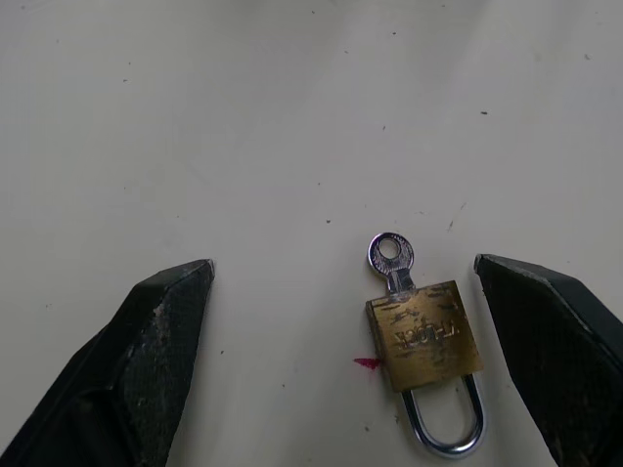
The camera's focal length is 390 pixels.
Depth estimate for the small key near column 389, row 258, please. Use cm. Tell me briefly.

10.7 centimetres or so.

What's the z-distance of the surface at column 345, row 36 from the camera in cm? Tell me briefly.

Roughly 12.9 centimetres.

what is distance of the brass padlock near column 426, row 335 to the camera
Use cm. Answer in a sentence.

It's roughly 9.4 centimetres from the lens.

